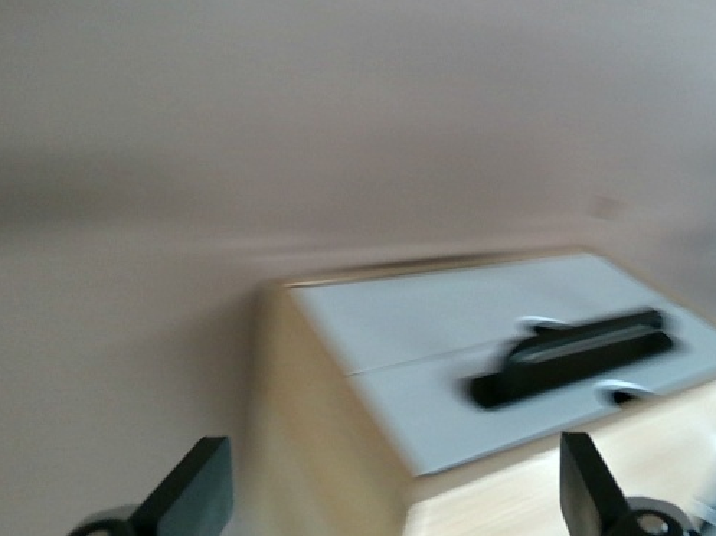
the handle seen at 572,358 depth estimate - 0.355 m
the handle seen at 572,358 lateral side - right
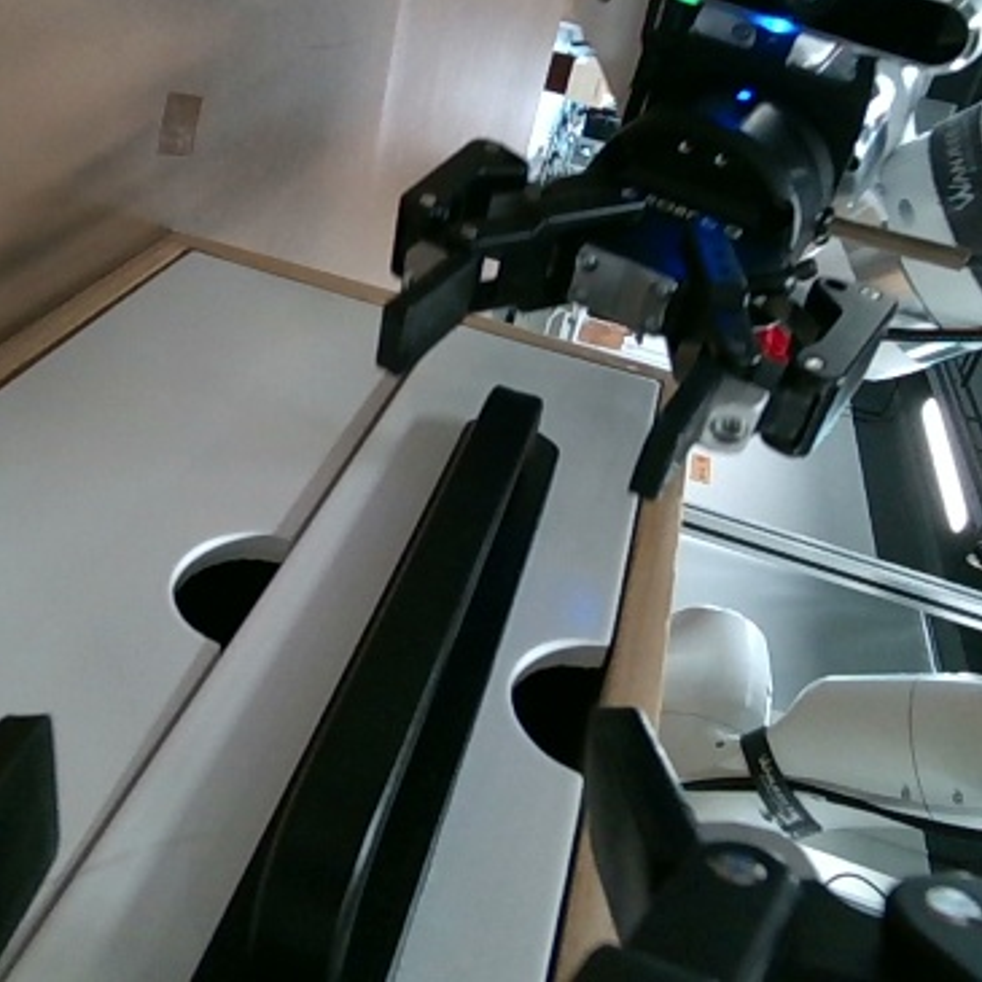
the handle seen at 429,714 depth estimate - 0.210 m
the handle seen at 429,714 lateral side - right
